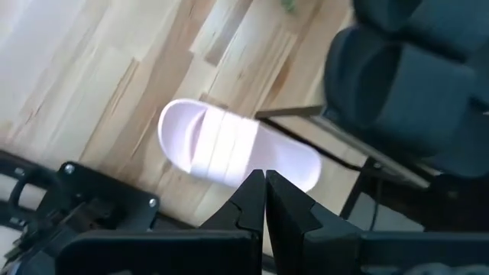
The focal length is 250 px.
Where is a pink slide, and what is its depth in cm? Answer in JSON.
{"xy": [218, 145], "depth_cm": 31.6}
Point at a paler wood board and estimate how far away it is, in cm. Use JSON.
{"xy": [104, 57], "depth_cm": 31.3}
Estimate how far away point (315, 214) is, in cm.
6.6
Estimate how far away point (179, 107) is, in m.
0.33
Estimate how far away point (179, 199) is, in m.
0.36
